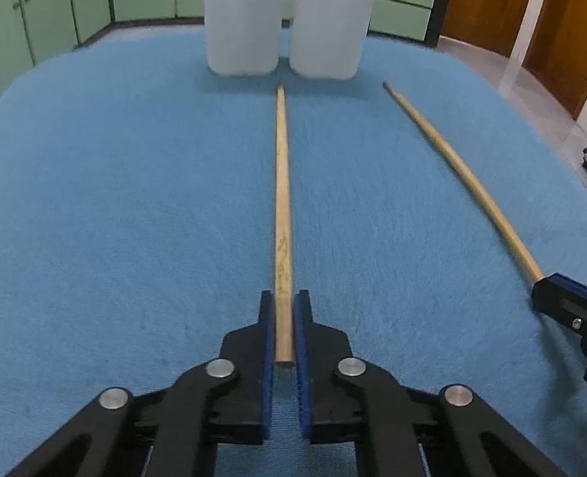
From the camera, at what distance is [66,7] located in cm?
120.2

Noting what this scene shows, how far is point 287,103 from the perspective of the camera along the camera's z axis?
257mm

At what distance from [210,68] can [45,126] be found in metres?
0.158

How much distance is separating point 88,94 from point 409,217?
28.2cm

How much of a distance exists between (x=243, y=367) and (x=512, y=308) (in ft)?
0.497

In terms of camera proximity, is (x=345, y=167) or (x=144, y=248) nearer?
(x=144, y=248)

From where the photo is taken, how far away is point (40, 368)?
114 millimetres

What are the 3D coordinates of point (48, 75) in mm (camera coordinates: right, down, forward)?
(-272, -175, 279)

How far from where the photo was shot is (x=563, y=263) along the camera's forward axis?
181 millimetres

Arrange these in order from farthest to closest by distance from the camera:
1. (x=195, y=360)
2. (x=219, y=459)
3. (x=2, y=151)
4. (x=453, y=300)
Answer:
(x=2, y=151) → (x=453, y=300) → (x=195, y=360) → (x=219, y=459)

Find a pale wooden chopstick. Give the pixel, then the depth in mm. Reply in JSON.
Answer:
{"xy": [282, 195], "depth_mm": 178}

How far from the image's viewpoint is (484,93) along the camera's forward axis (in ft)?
1.095

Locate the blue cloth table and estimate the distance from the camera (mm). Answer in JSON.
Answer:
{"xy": [86, 195], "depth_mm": 178}

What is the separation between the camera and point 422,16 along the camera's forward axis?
65.21 inches

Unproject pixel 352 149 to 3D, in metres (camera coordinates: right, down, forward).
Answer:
(0.040, -0.059, 0.227)

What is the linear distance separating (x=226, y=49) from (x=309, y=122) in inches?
4.05

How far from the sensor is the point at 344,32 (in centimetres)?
25.0

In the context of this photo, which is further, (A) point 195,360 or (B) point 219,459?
(A) point 195,360

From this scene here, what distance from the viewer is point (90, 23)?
1481mm
